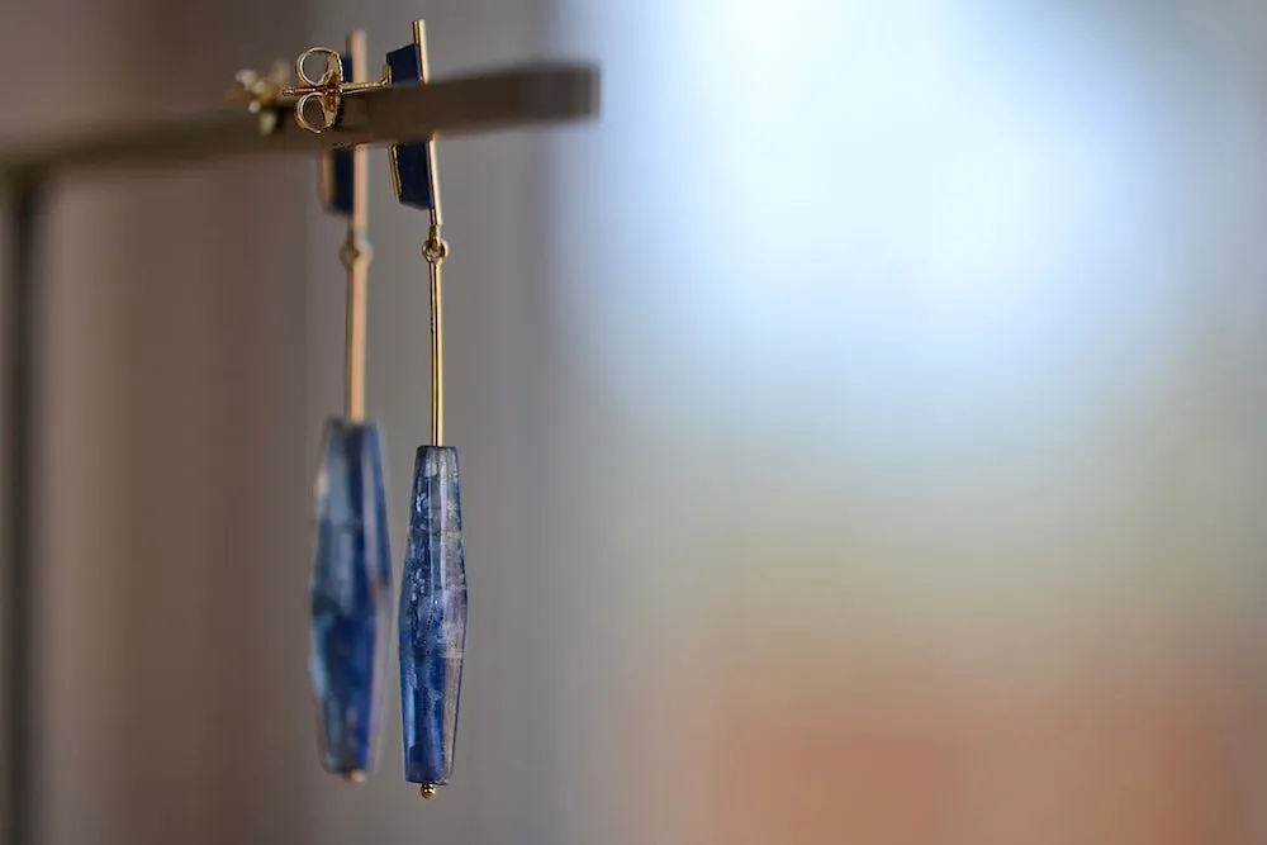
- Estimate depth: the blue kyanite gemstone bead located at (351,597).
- 6 in
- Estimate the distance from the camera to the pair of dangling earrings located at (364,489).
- 6 in
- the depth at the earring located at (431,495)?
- 7 in
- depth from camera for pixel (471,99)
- 6 in
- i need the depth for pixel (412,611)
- 7 in
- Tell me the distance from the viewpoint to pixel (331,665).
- 6 in
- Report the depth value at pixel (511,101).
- 6 in
